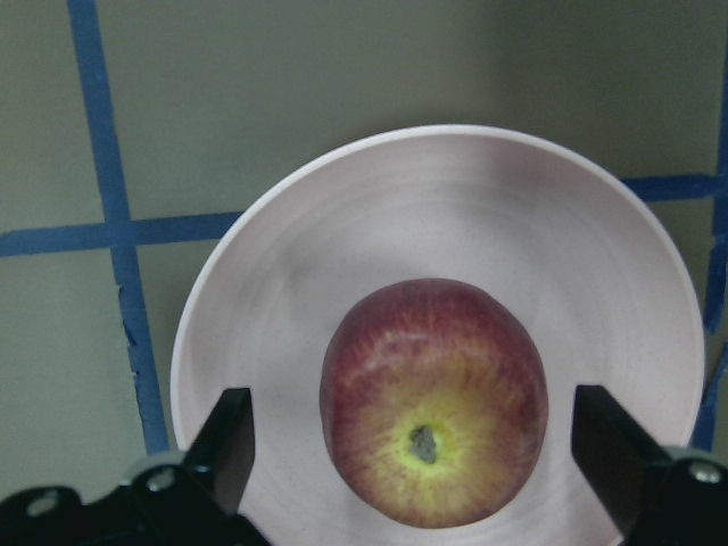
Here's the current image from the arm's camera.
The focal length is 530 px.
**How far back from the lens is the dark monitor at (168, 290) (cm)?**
I don't see the dark monitor anywhere in the frame.

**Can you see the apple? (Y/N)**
Y

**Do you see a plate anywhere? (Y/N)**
Y

